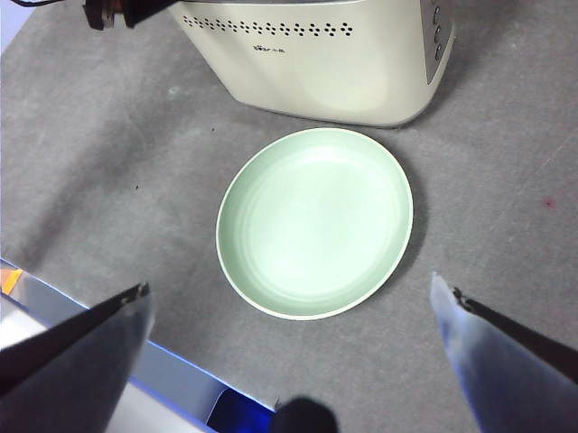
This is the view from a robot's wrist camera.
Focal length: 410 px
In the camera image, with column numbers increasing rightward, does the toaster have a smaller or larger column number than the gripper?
Larger.

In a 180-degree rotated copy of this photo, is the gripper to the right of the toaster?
Yes.

